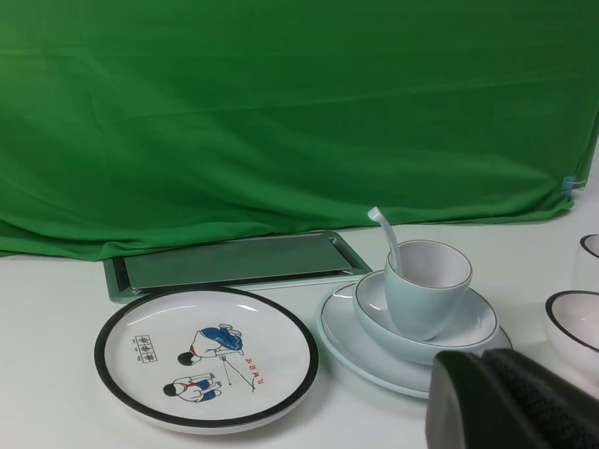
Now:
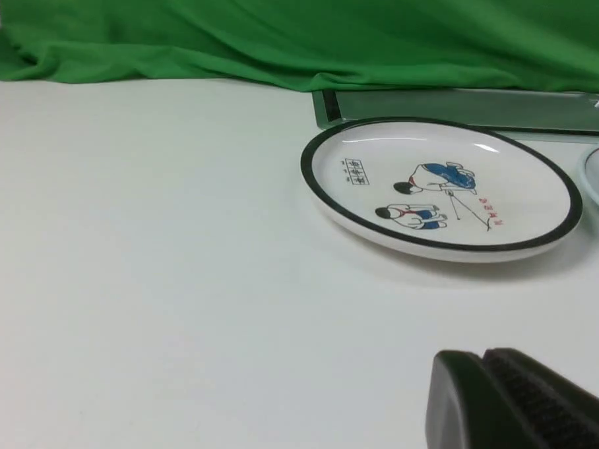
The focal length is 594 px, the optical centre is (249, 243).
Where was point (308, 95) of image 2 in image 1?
[99, 264]
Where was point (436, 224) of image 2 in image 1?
[213, 393]
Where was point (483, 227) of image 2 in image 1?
[249, 389]
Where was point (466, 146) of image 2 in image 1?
[232, 307]
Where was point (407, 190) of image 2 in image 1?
[189, 360]
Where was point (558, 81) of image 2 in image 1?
[303, 224]
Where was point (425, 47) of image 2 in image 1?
[194, 210]
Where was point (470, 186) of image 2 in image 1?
[238, 347]
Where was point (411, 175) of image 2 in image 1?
[192, 344]
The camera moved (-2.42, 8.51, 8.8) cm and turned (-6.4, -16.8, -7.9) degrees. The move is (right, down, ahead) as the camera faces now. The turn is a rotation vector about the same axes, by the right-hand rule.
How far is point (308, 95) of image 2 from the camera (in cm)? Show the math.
In image 1: (99, 264)
Lens distortion: small
With the camera's turn undone = (99, 264) rotated by (6.4, 16.8, 7.9) degrees = (279, 189)
Parallax in y = 189 − 95 = 94 px
Pixels from centre = 189 − 243 = -54 px
Depth = (focal length × move down − pixels from centre × move ahead) ÷ parallax = (594 × 8.51 − (-54) × 8.8) ÷ 94 = (5054.94 − (-475.2)) ÷ 94 = 5530.14 ÷ 94 = 58.8 cm
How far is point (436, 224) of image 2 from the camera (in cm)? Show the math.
In image 1: (213, 393)
Lens distortion: small
With the camera's turn undone = (213, 393) rotated by (6.4, 16.8, 7.9) degrees = (372, 332)
Parallax in y = 332 − 224 = 108 px
Pixels from centre = 332 − 243 = 89 px
Depth = (focal length × move down − pixels from centre × move ahead) ÷ parallax = (594 × 8.51 − 89 × 8.8) ÷ 108 = (5054.94 − 783.2) ÷ 108 = 4271.74 ÷ 108 = 39.6 cm
